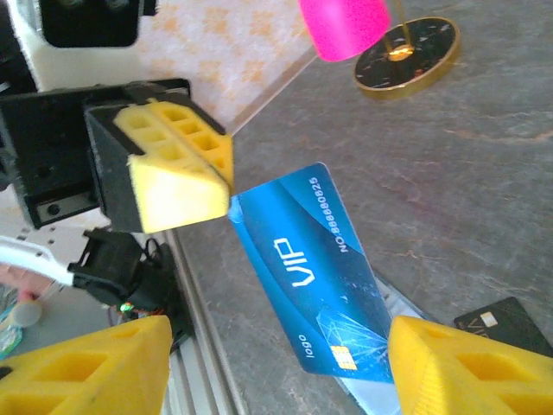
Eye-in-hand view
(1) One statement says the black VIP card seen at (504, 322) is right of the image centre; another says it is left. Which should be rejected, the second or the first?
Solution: the second
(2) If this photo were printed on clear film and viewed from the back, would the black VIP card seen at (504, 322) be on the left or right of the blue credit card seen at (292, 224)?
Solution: left
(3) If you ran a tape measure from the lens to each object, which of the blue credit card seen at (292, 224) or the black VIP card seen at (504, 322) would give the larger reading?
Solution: the black VIP card
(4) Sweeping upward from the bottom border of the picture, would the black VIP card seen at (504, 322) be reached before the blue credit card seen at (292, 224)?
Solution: yes
